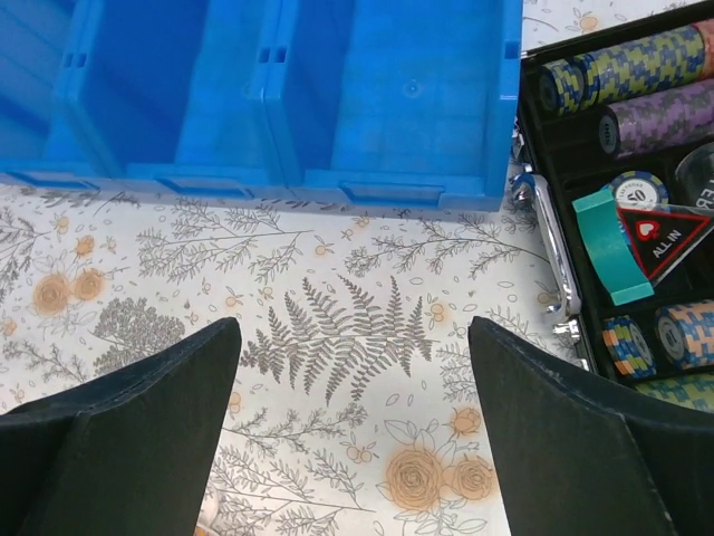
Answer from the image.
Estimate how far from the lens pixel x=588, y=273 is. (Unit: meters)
0.291 meters
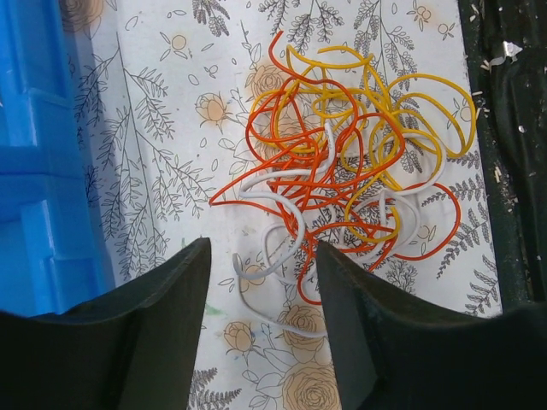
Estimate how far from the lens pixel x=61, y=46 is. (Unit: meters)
0.186 meters
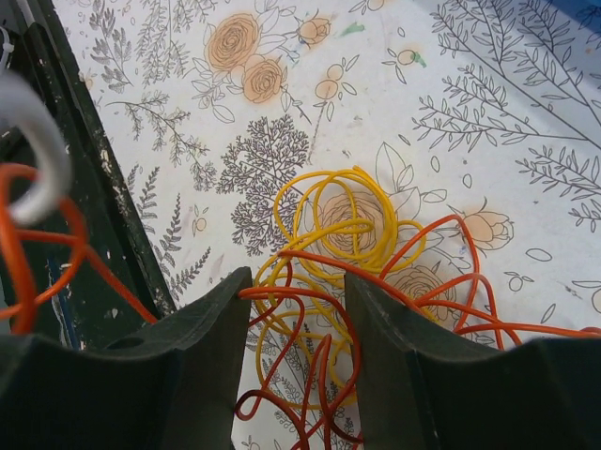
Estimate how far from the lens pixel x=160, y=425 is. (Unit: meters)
0.061 meters
